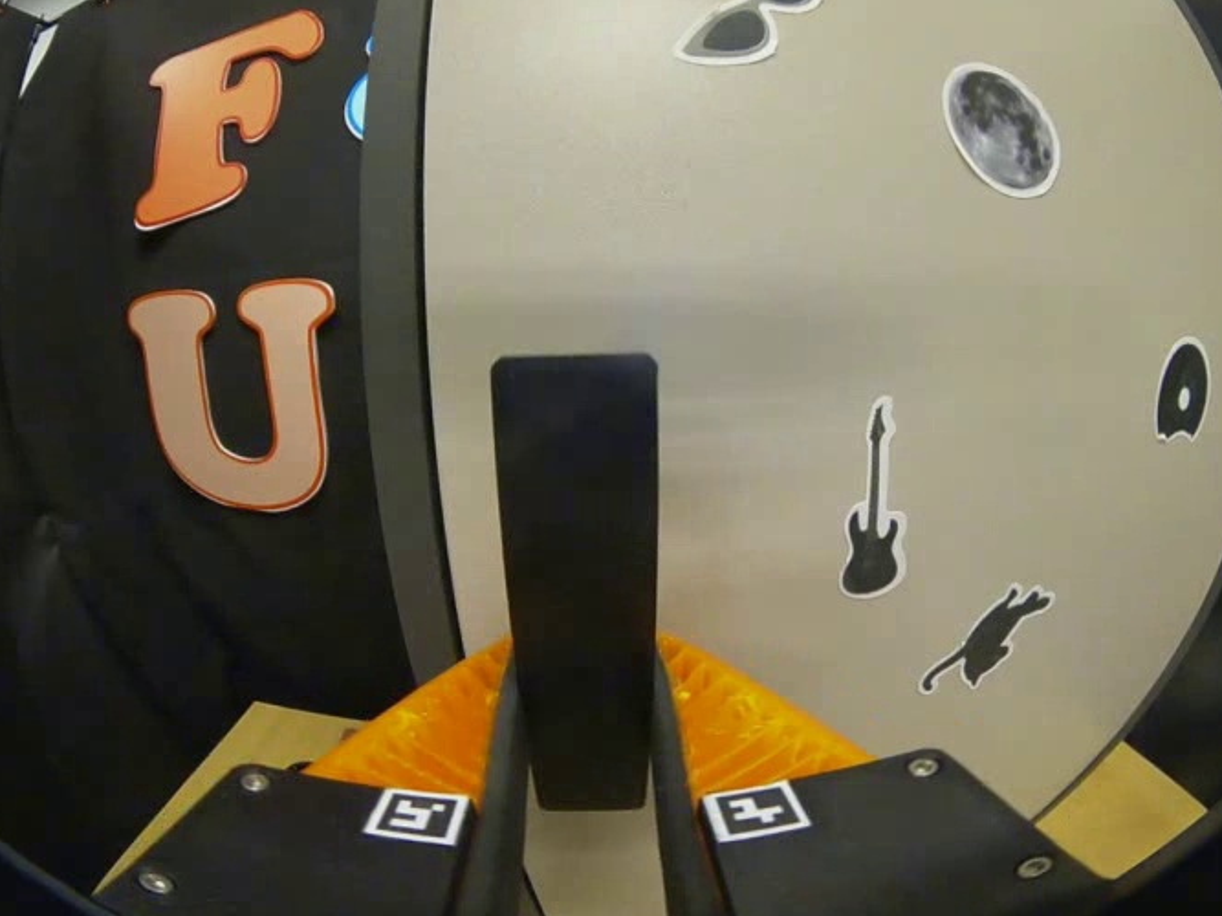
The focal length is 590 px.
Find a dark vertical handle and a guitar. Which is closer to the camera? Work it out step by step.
Dark vertical handle: pixel (568, 398), depth: about 11.6 cm
Guitar: pixel (878, 567), depth: about 15.9 cm
Comparison: 11.6 < 15.9
Closer to the camera: dark vertical handle
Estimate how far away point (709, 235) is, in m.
0.149
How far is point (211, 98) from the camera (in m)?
0.607
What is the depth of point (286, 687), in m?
0.739
